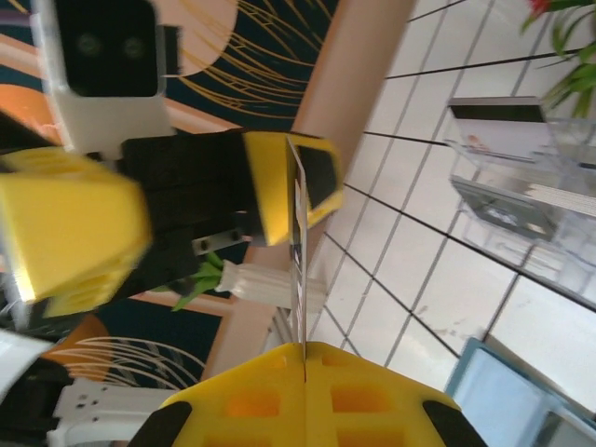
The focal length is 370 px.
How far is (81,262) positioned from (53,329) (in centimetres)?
5.0

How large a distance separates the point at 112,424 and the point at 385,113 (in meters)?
0.589

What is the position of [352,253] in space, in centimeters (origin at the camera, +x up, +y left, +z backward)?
(-4.2, -8.8, -59.4)

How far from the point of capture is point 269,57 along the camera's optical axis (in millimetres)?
664

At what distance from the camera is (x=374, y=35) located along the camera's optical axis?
2.279ft

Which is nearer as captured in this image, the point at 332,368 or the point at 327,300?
the point at 332,368

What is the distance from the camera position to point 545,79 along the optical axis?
1.149ft

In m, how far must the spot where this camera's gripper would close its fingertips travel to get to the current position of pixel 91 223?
0.065

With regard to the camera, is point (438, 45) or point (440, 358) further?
point (438, 45)

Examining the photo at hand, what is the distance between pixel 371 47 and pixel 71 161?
0.702 m

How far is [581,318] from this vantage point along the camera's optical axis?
268 mm

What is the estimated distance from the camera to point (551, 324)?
28.5 cm

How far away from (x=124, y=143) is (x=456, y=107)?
0.247 meters

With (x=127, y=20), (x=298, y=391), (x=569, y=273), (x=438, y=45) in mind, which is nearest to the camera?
(x=298, y=391)

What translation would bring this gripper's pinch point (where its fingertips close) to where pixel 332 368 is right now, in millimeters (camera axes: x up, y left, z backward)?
(6, -5, 18)

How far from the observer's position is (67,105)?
0.137 m

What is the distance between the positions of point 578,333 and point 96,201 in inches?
12.64

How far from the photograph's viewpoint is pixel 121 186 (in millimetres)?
93

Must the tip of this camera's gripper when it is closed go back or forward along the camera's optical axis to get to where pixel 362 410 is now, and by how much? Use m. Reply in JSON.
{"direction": "back", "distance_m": 0.022}

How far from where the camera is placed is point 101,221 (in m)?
0.093

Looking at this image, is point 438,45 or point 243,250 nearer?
point 438,45

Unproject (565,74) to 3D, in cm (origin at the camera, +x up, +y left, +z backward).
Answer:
(14.0, -24.5, -33.3)

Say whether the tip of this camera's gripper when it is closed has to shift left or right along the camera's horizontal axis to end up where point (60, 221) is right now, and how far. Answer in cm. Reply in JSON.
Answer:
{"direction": "left", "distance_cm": 6.2}

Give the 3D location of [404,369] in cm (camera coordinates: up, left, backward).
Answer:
(-16.2, -12.2, -41.7)

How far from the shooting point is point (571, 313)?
274mm

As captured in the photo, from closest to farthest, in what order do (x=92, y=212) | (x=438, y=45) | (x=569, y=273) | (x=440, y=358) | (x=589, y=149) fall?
(x=92, y=212) → (x=589, y=149) → (x=569, y=273) → (x=440, y=358) → (x=438, y=45)

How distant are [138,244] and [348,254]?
1.721 ft
